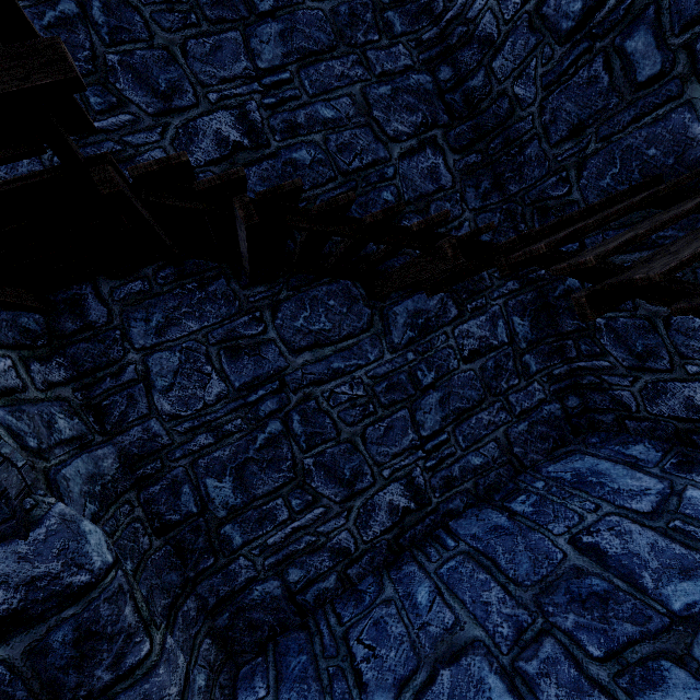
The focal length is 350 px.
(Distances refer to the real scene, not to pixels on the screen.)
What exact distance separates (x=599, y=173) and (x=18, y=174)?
6.20 m

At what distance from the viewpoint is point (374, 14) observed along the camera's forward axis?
463 centimetres

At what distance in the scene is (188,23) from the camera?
4.05 meters

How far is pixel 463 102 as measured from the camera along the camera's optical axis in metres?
4.86

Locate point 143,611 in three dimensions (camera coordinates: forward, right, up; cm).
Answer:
(270, -159, -202)

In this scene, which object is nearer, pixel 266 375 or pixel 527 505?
pixel 266 375

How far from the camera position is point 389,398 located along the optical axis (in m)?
4.67

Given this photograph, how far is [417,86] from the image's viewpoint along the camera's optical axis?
4785mm

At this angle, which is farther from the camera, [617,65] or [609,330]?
[609,330]

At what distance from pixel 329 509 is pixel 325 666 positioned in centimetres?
151

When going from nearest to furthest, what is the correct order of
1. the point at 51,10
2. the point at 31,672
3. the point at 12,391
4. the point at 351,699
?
the point at 31,672, the point at 12,391, the point at 351,699, the point at 51,10

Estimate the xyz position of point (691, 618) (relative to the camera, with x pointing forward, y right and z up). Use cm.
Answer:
(272, 266, -209)

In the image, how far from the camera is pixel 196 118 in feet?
13.3

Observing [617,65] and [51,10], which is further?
[51,10]

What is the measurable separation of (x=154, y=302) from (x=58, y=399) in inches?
51.8

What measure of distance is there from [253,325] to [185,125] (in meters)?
2.42

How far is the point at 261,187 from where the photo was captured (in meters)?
4.25

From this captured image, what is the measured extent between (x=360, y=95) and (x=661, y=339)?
475 centimetres

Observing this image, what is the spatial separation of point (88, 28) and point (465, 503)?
7297mm

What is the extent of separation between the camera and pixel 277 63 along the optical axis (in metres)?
4.30

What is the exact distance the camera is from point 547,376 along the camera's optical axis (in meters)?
5.32

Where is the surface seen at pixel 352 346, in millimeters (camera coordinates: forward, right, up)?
(4539, 35, 50)

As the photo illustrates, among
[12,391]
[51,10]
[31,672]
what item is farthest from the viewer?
[51,10]
